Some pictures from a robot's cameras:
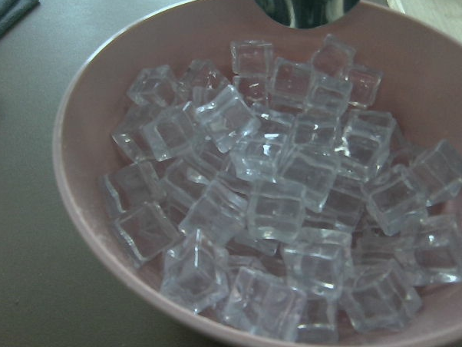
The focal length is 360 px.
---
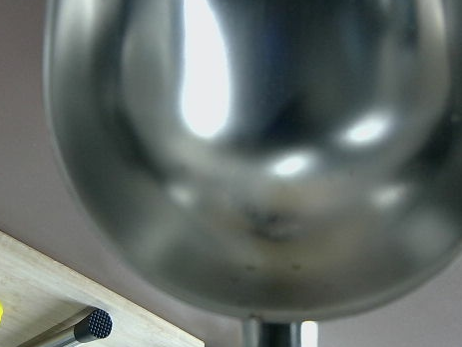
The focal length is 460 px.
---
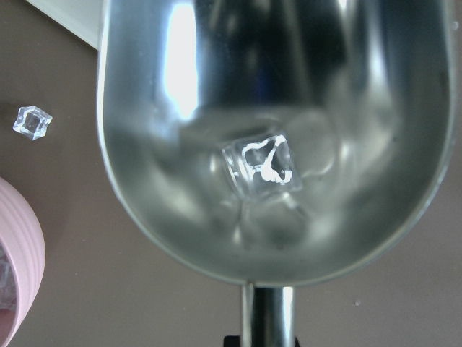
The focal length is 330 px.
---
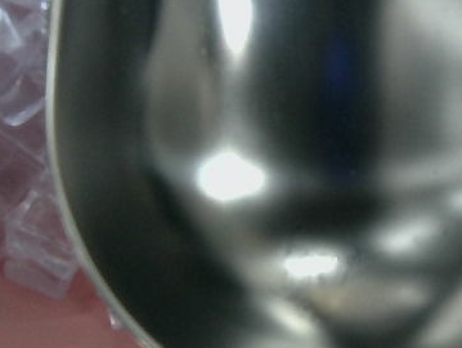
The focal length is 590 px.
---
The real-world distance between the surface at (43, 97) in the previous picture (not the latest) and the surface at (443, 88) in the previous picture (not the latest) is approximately 32.9 centimeters.
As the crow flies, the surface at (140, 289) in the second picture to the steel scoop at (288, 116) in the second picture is 43.6 centimeters.
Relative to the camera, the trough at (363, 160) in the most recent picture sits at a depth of 12.3 centimeters.
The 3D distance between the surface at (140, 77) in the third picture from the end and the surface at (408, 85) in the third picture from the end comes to 8.4 centimeters.
